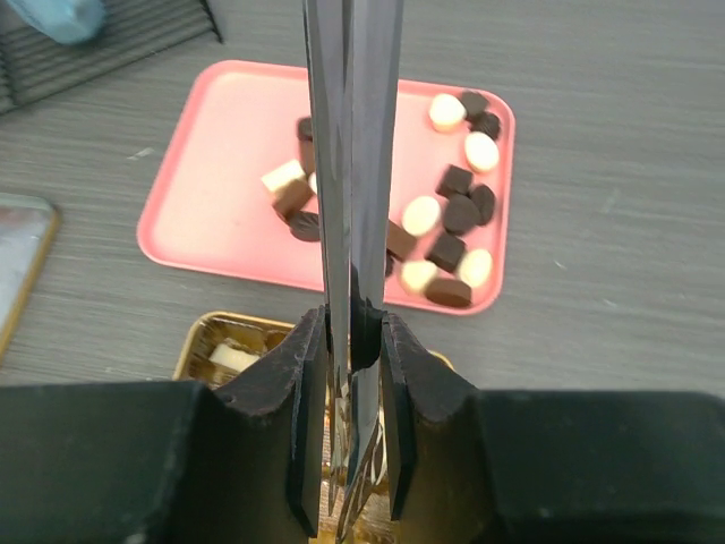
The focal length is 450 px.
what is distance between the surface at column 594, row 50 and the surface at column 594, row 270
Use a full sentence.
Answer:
The distance of the surface at column 594, row 50 from the surface at column 594, row 270 is about 24.3 centimeters.
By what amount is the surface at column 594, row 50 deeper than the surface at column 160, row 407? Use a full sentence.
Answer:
With the surface at column 160, row 407 set to zero depth, the surface at column 594, row 50 sits at 41.4 centimeters.
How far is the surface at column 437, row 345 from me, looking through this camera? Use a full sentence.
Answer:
The scene depth at the surface at column 437, row 345 is 34.6 centimeters.
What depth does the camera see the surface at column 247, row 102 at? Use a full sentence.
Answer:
From the viewpoint of this photo, the surface at column 247, row 102 is 43.1 centimeters away.
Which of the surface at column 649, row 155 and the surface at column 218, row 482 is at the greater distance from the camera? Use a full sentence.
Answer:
Of the surface at column 649, row 155 and the surface at column 218, row 482, the more remote from the camera is the surface at column 649, row 155.
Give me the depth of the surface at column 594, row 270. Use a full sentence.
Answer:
The z-distance from the camera to the surface at column 594, row 270 is 36.3 centimeters.
